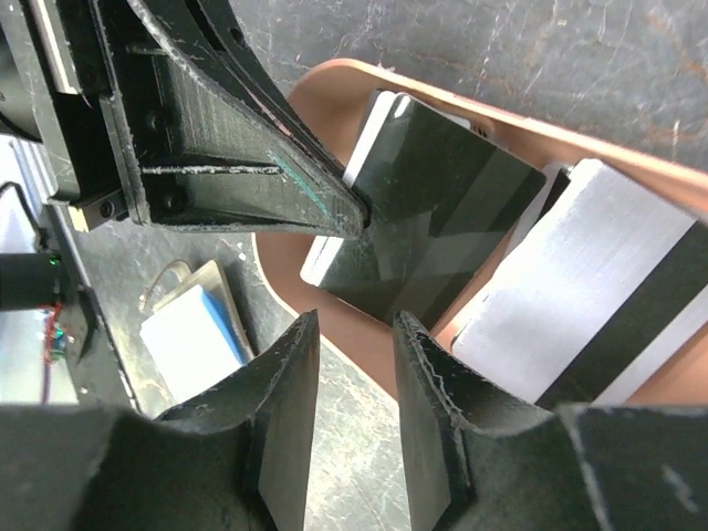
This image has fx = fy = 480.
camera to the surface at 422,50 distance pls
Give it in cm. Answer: I'd say 20.2 cm.
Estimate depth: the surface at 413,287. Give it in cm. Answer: 18.4 cm, roughly.
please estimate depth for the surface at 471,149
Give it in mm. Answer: Maybe 154 mm.
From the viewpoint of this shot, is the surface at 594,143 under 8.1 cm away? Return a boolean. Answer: false
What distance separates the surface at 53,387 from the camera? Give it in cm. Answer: Approximately 57.9 cm.
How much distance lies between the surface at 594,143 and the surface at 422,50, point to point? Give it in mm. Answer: Somewhere around 99 mm.
